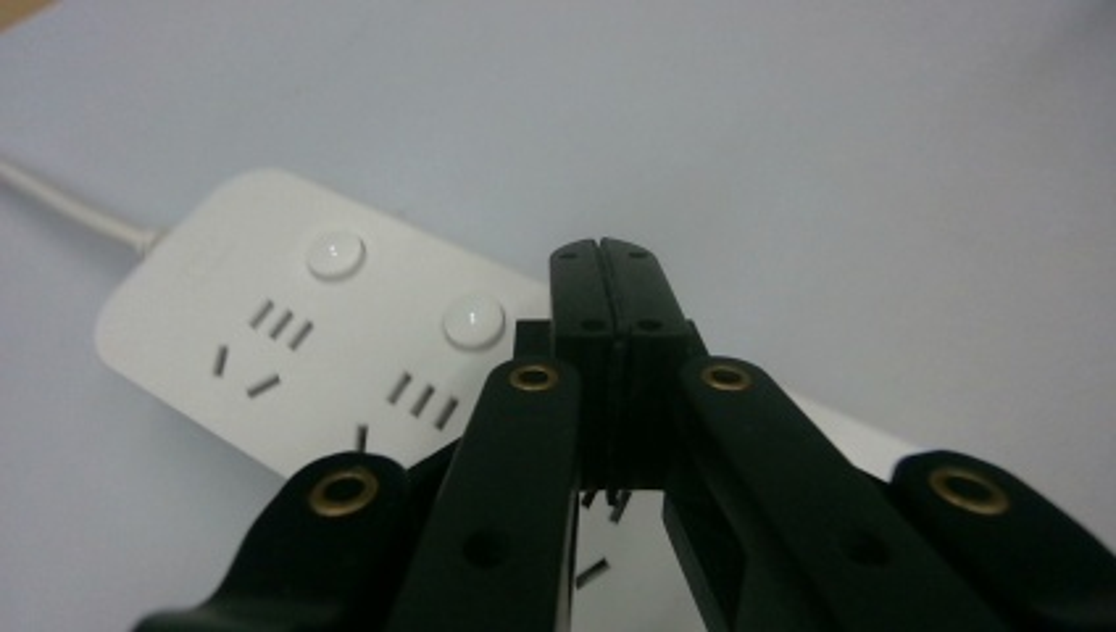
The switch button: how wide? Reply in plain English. Around 1.5 cm across.
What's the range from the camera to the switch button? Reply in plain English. Approximately 13.7 cm.
